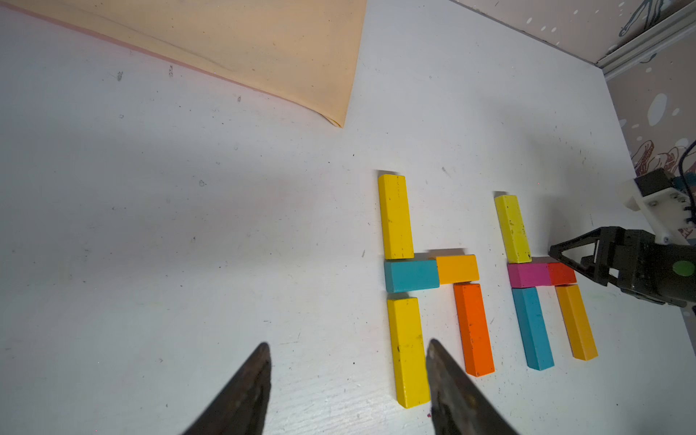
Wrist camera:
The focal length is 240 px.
Which one is deeper in the image, the surface at column 368, row 277 or the surface at column 85, row 332? the surface at column 368, row 277
How far does the surface at column 83, row 32 lie from the point of view of this shot in centimeters? 21.7 cm
Please report the distance between the lens and the surface at column 552, row 27. Use centimeters. 54.8 cm
The surface at column 64, row 380: more than 12 cm from the lens or not? True or false? true
I'd like the distance from the camera to the surface at column 600, row 217. Use centimeters. 44.8 cm
Tell me the distance from the viewpoint to the surface at column 327, row 410. Use centimeters. 21.6 cm
Estimate the true distance between the surface at column 368, row 277 and the surface at column 600, row 217. Use centimeters. 48.6 cm
